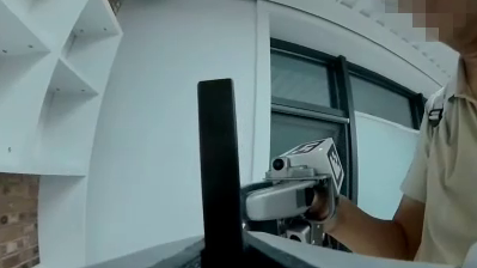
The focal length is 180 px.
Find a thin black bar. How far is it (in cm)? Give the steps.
Pixel: (218, 199)
Opposite edges: (205, 231), (242, 229)
Size in the image = sqrt((242 - 205)^2 + (231 - 229)^2) = 37 px
Physical size: about 1.9 cm
Depth = focal length * physical size / size in the image = 180 * 1.9 / 37 = 9.2 cm
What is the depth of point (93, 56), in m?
0.637
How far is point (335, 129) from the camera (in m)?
1.453
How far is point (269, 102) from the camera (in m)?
1.069
